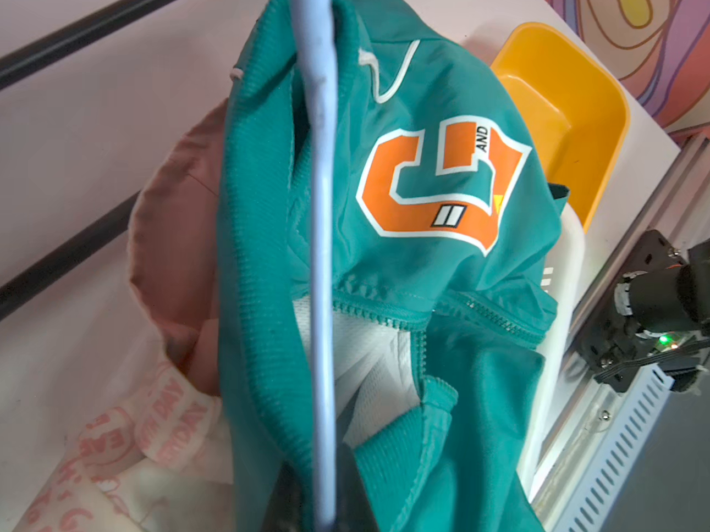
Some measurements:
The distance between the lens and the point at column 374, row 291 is 0.19 m.
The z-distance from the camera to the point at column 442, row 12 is 0.49 m.
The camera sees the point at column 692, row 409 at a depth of 0.47 m.
